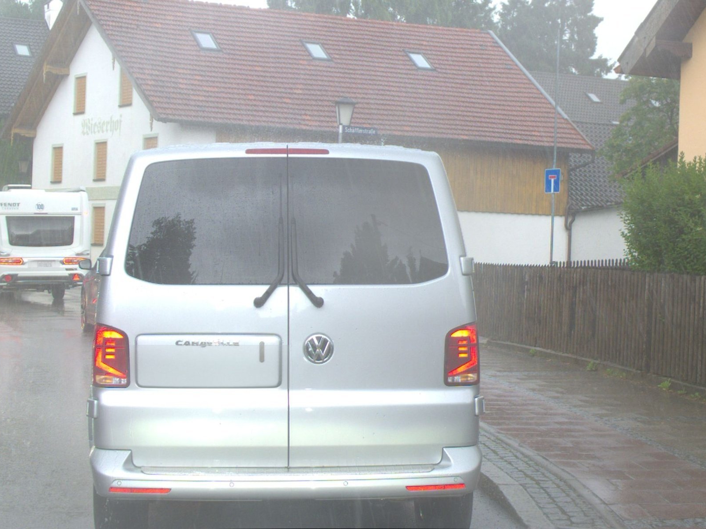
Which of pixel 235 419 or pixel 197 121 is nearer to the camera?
pixel 235 419

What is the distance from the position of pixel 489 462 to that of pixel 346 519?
670 mm

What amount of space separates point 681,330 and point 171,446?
28.8ft

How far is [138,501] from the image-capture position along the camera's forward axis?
6561mm

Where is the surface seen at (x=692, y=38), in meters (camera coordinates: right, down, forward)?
(4.62, -3.07, 20.64)

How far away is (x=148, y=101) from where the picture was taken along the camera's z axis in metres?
46.8

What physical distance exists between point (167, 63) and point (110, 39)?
4.70 metres

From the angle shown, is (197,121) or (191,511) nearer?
(191,511)

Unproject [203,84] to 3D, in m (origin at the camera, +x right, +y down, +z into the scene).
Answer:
(-4.52, -5.38, 45.52)

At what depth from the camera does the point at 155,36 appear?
46.9m

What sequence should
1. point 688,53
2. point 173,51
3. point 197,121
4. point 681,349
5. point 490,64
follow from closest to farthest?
point 681,349
point 688,53
point 197,121
point 173,51
point 490,64

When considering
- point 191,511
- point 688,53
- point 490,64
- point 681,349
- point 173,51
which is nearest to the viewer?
point 191,511

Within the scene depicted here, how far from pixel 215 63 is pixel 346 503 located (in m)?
41.0

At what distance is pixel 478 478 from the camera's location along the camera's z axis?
6643 millimetres

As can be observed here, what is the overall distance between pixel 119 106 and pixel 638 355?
3525 cm

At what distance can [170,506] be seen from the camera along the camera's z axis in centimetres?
651

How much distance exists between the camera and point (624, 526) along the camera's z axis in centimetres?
779

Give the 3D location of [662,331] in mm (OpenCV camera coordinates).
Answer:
(3022, 649, 14775)

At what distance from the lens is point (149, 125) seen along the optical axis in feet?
153

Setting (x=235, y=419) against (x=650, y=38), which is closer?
(x=235, y=419)

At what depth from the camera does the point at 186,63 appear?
46033 millimetres

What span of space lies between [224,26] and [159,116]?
4.78 m

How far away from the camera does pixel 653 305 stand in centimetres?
1517
